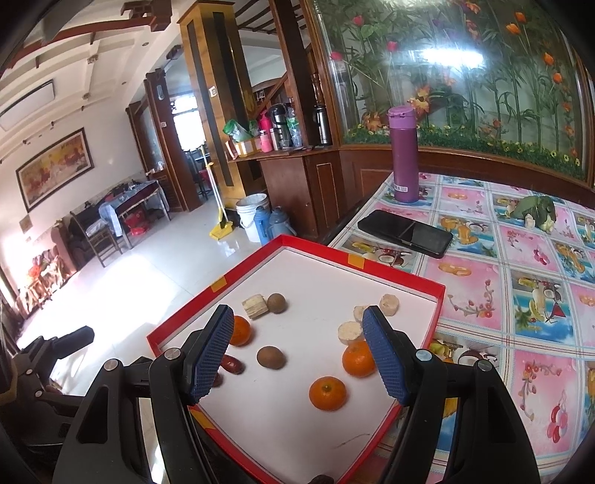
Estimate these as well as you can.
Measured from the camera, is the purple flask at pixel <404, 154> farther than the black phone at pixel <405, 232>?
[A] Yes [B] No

A

